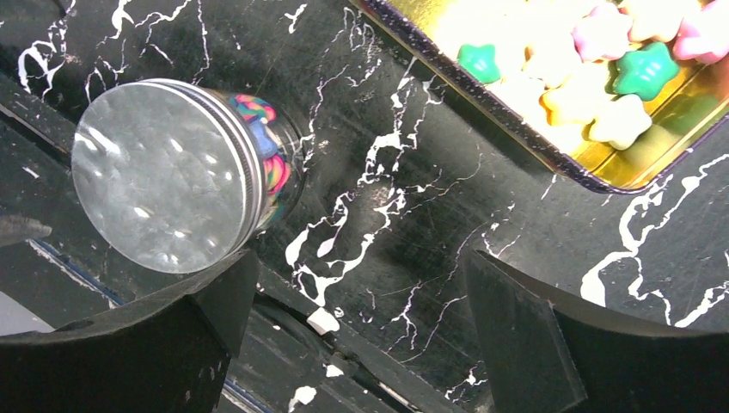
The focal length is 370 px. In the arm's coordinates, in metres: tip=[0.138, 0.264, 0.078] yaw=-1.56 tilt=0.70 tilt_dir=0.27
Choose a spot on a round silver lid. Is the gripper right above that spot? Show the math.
Round silver lid: at (160, 172)
Where the gripper would land: (384, 221)
Offset right in the image ≈ -0.085 m
Offset up in the image ≈ 0.033 m
Image right, in the arm's axes = (cos(yaw), sin(yaw)) = (cos(-1.56), sin(-1.56)) = (0.011, -1.000)
Image up, in the arm's axes = (-sin(yaw), cos(yaw)) = (1.000, 0.011)
Move = offset right × image right + offset up × image up = -0.085 × (0.011, -1.000) + 0.033 × (1.000, 0.011) = (0.032, 0.085) m
Target = tip + move = (0.138, 0.264) + (0.032, 0.085) = (0.170, 0.349) m
Distance to move = √(0.032² + 0.085²) = 0.091 m
Lined up (within 0.02 m)? 0.091 ≥ 0.02, so no
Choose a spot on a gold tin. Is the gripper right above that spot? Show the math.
Gold tin: at (436, 21)
Where the gripper would land: (384, 221)
Offset right in the image ≈ 0.025 m
Offset up in the image ≈ 0.102 m
Image right, in the arm's axes = (cos(yaw), sin(yaw)) = (cos(-1.56), sin(-1.56)) = (0.011, -1.000)
Image up, in the arm's axes = (-sin(yaw), cos(yaw)) = (1.000, 0.011)
Move = offset right × image right + offset up × image up = 0.025 × (0.011, -1.000) + 0.102 × (1.000, 0.011) = (0.102, -0.024) m
Target = tip + move = (0.138, 0.264) + (0.102, -0.024) = (0.240, 0.240) m
Distance to move = √(0.102² + (-0.024)²) = 0.105 m
Lined up (within 0.02 m)? 0.105 ≥ 0.02, so no
